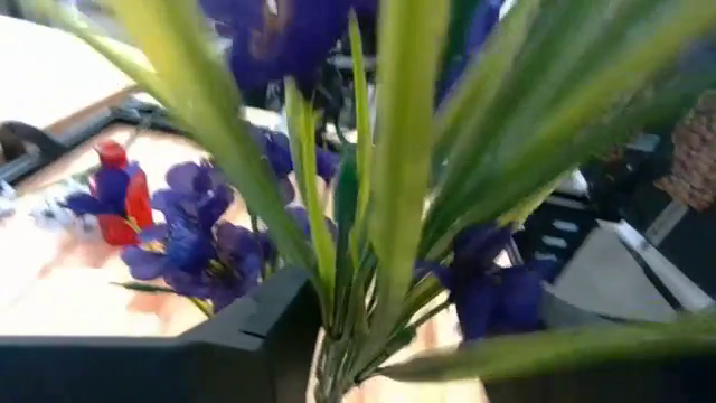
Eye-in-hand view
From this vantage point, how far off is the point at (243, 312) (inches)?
2.6 inches
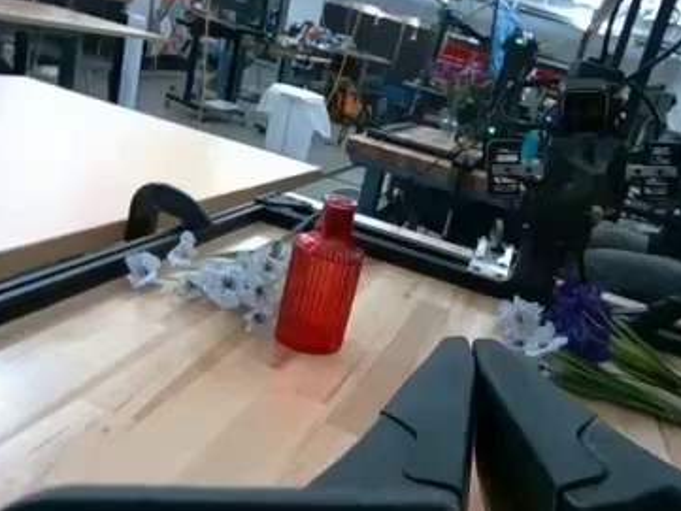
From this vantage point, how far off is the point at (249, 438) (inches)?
15.7 inches
